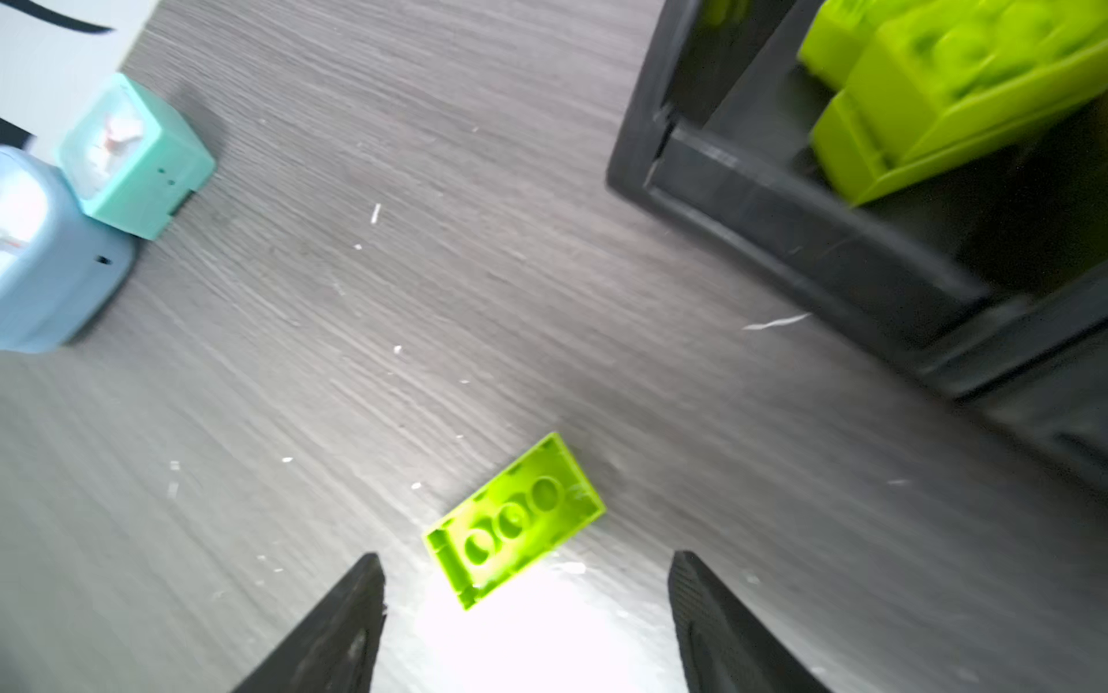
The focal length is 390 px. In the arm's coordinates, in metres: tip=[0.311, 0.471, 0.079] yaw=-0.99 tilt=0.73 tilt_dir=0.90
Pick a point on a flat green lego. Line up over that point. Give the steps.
Flat green lego: pixel (515, 518)
Where the gripper would land: (562, 529)
Error right in the image ≈ -0.018 m
Error up in the image ≈ 0.002 m
Image right, in the arm's axes = (cos(yaw), sin(yaw)) = (cos(-0.99), sin(-0.99)) = (0.549, -0.836)
Image up, in the arm's axes = (-sin(yaw), cos(yaw)) = (0.836, 0.549)
Move = error right × image right + error up × image up = -0.018 × (0.549, -0.836) + 0.002 × (0.836, 0.549) = (-0.008, 0.016) m
Goal = tip + move = (0.311, 0.471) + (-0.008, 0.016) = (0.303, 0.487) m
Length of the move = √((-0.008)² + 0.016²) = 0.018 m
Already lined up (within 0.02 m)? 0.018 < 0.02, so yes
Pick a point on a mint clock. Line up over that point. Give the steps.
Mint clock: pixel (134, 153)
Where the gripper would land: (562, 529)
Error right in the image ≈ -0.215 m
Error up in the image ≈ 0.168 m
Image right, in the arm's axes = (cos(yaw), sin(yaw)) = (cos(-0.99), sin(-0.99)) = (0.549, -0.836)
Image up, in the arm's axes = (-sin(yaw), cos(yaw)) = (0.836, 0.549)
Move = error right × image right + error up × image up = -0.215 × (0.549, -0.836) + 0.168 × (0.836, 0.549) = (0.022, 0.272) m
Goal = tip + move = (0.311, 0.471) + (0.022, 0.272) = (0.333, 0.743) m
Length of the move = √(0.022² + 0.272²) = 0.273 m
Already lined up (within 0.02 m)? 0.273 ≥ 0.02, so no
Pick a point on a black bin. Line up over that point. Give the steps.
Black bin: pixel (779, 240)
Where the gripper would land: (562, 529)
Error right in the image ≈ 0.073 m
Error up in the image ≈ 0.085 m
Image right, in the arm's axes = (cos(yaw), sin(yaw)) = (cos(-0.99), sin(-0.99)) = (0.549, -0.836)
Image up, in the arm's axes = (-sin(yaw), cos(yaw)) = (0.836, 0.549)
Move = error right × image right + error up × image up = 0.073 × (0.549, -0.836) + 0.085 × (0.836, 0.549) = (0.111, -0.014) m
Goal = tip + move = (0.311, 0.471) + (0.111, -0.014) = (0.422, 0.457) m
Length of the move = √(0.111² + (-0.014)²) = 0.112 m
Already lined up (within 0.02 m)? 0.112 ≥ 0.02, so no
